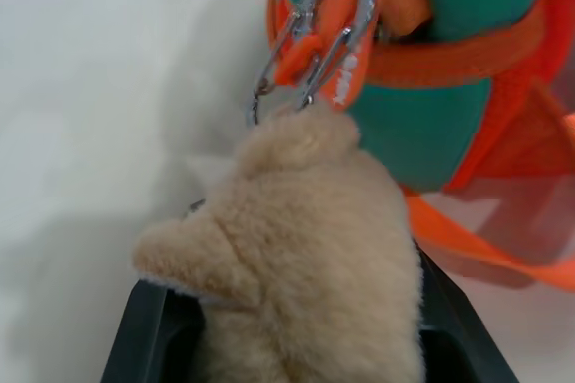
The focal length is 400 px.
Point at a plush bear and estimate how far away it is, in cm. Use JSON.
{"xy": [305, 271], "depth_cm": 5.8}
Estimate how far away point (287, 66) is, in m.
0.079
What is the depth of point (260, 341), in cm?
5.7
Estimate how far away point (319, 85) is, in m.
0.077
